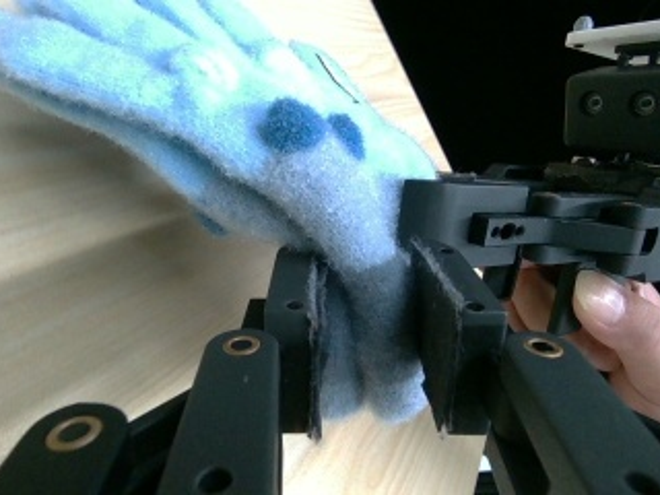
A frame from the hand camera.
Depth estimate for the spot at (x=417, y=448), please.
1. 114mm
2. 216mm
2

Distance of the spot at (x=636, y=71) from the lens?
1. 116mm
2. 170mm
2

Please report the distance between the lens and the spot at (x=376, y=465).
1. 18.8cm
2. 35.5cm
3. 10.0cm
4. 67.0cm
1

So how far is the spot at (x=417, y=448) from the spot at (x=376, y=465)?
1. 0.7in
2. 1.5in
2

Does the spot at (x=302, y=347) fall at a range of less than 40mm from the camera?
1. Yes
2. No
2

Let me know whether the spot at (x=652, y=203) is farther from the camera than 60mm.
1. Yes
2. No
1

